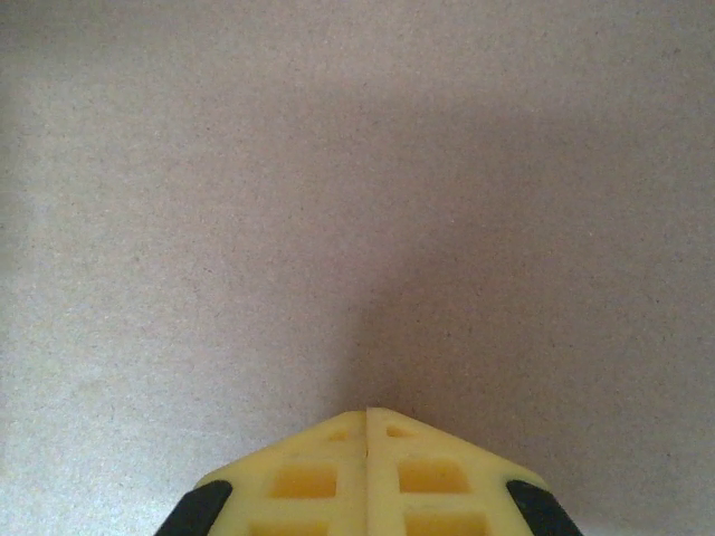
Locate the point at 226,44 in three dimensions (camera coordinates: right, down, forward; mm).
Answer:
(-30, -52, 100)

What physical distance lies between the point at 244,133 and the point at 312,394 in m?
0.06

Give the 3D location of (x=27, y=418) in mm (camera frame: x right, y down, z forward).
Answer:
(-80, 35, 106)

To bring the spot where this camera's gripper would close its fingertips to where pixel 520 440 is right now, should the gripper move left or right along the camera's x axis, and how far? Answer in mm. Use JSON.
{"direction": "right", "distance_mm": 33}

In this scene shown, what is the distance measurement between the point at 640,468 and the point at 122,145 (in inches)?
5.30

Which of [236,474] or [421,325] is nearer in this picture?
[236,474]

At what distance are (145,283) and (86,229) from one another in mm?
20

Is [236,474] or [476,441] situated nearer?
[236,474]

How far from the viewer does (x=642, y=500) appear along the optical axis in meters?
0.09

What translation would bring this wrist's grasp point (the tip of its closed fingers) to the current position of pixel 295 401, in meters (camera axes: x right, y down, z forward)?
(-0.016, -0.006, 0.006)

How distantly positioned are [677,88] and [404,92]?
5.6cm

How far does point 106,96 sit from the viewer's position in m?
0.10

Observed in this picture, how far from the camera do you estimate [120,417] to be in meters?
0.10

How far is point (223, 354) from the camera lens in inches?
3.95

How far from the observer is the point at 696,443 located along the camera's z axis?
0.294 ft

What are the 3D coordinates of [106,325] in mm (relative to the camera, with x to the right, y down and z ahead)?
(-59, 12, 103)

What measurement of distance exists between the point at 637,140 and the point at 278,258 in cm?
8.0

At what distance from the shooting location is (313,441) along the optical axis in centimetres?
7.6

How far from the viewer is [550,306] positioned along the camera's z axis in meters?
0.09

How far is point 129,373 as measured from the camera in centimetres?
10.3

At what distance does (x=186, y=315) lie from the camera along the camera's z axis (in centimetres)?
10.1

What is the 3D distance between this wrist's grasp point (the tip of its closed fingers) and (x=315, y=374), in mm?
17

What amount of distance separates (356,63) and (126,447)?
0.10m
